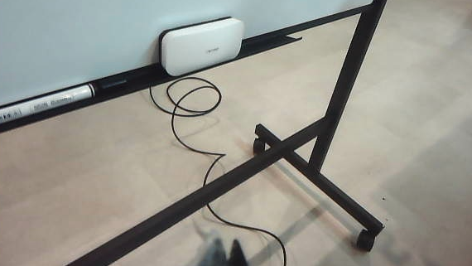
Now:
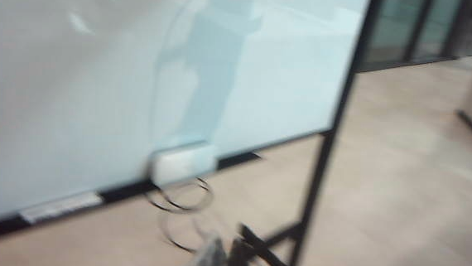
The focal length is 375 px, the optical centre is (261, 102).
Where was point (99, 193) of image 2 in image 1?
[95, 85]
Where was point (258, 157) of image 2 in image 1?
[291, 41]
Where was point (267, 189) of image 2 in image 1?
[281, 88]
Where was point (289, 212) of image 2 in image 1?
[308, 112]
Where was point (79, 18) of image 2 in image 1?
out of view
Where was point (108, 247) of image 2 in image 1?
[118, 153]
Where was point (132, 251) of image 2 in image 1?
[145, 156]
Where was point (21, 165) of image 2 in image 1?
out of view
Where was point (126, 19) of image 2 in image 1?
out of view
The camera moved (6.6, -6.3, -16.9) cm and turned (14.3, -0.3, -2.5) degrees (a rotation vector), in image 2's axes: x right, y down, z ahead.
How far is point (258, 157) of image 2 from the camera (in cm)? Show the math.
Same point in image 1: (291, 41)
Lens distortion: small
Corrected for the turn = (291, 41) rotated by (-14.3, 0.3, 2.5) degrees = (293, 137)
Shift in x = 293 - 258 = 35 px
Pixels from centre = 293 - 261 = 32 px
Depth = (focal length × move right - pixels from centre × move ahead) / shift = (375 × 6.6 - 32 × (-16.9)) / 35 = (2475 - (-540.8)) / 35 = 3015.8 / 35 = 86.2 cm
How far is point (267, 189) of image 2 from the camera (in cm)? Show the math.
Same point in image 1: (281, 88)
Lens distortion: small
Corrected for the turn = (281, 88) rotated by (-14.3, 0.3, 2.5) degrees = (282, 184)
Shift in x = 282 - 267 = 15 px
Pixels from centre = 282 - 261 = 21 px
Depth = (focal length × move right - pixels from centre × move ahead) / shift = (375 × 6.6 - 21 × (-16.9)) / 15 = (2475 - (-354.9)) / 15 = 2829.9 / 15 = 188.7 cm
